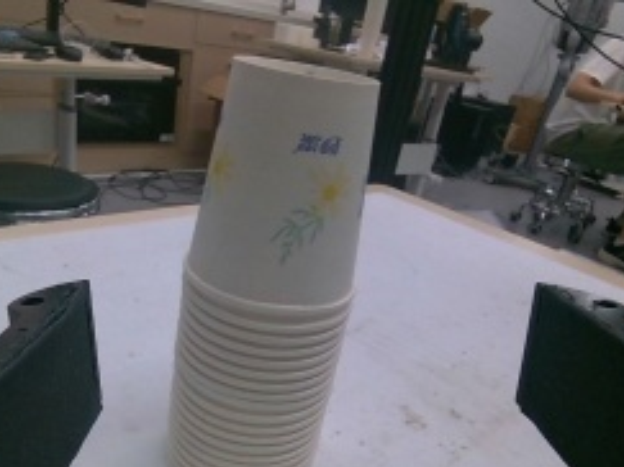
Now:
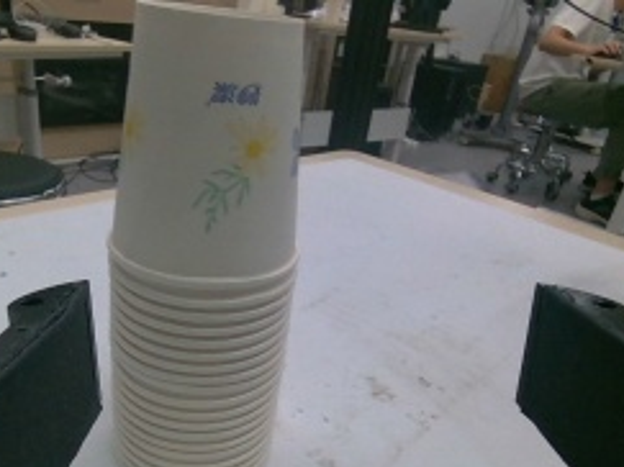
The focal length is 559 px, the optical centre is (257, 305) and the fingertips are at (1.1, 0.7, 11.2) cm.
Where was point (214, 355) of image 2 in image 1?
[274, 375]
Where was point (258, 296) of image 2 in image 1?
[319, 323]
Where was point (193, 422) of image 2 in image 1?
[247, 435]
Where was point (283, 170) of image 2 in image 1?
[352, 212]
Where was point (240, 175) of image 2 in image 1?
[315, 215]
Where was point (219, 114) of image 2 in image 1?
[303, 161]
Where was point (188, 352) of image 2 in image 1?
[251, 371]
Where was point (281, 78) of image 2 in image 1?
[357, 132]
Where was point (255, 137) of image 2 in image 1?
[332, 182]
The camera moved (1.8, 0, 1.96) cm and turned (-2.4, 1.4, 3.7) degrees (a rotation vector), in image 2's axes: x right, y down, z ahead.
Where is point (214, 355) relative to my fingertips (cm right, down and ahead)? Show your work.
Same point in image 1: (274, 375)
Lens distortion: small
Without the rotation = (274, 375) rotated by (2.4, -1.4, -3.7) degrees = (264, 351)
Shift in x = 264 - 214 = 50 px
Pixels from centre = 264 - 257 = 7 px
Depth = (focal length * move right - pixels from centre * move ahead) / shift = (559 * 1.8 - 7 * 1.96) / 50 = (1006.2 - 13.72) / 50 = 992.48 / 50 = 19.8 cm
Right of the camera = (x - centre x) * depth / focal length = (214 - 257) * 19.8 / 559 = -1.5 cm
Down from the camera = (y - centre y) * depth / focal length = (355 - 305) * 19.8 / 559 = 1.8 cm
Offset = (right, down, depth) - fingertips = (-1.5, 1.8, 19.8) - (1.1, 0.7, 11.2) = (-2.6, 1.1, 8.6) cm
Between the fingers? no
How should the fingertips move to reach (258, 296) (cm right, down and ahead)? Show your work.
Same point in image 1: (319, 323)
Lens distortion: small
Without the rotation = (319, 323) rotated by (2.4, -1.4, -3.7) degrees = (305, 296)
Shift in x = 305 - 258 = 47 px
Pixels from centre = 305 - 257 = 48 px
Depth = (focal length * move right - pixels from centre * move ahead) / shift = (559 * 1.8 - 48 * 1.96) / 47 = (1006.2 - 94.08) / 47 = 912.12 / 47 = 19.4 cm
Right of the camera = (x - centre x) * depth / focal length = (258 - 257) * 19.4 / 559 = 0.0 cm
Down from the camera = (y - centre y) * depth / focal length = (296 - 305) * 19.4 / 559 = -0.3 cm
Offset = (right, down, depth) - fingertips = (0.0, -0.3, 19.4) - (1.1, 0.7, 11.2) = (-1.1, -1.0, 8.2) cm
Between the fingers? no
